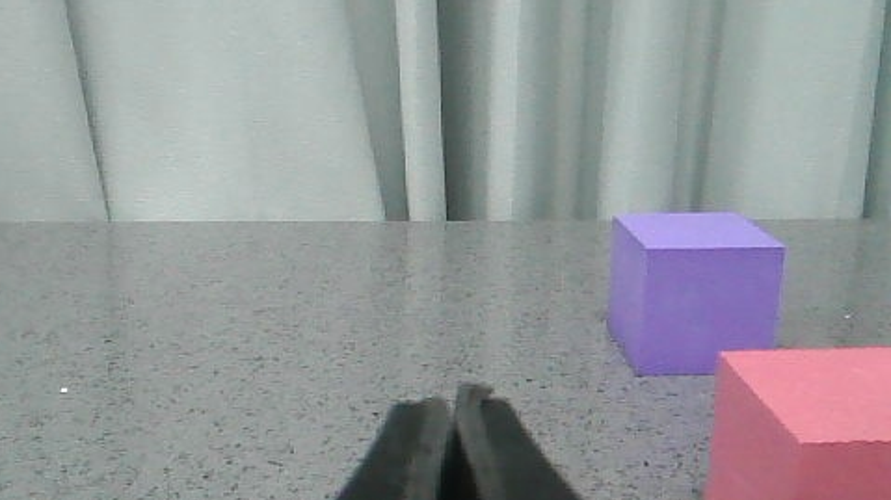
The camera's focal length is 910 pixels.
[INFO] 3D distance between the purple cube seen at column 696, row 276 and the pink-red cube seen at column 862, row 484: 0.166 m
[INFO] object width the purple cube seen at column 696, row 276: 0.079 m
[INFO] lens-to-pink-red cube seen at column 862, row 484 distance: 0.236 m
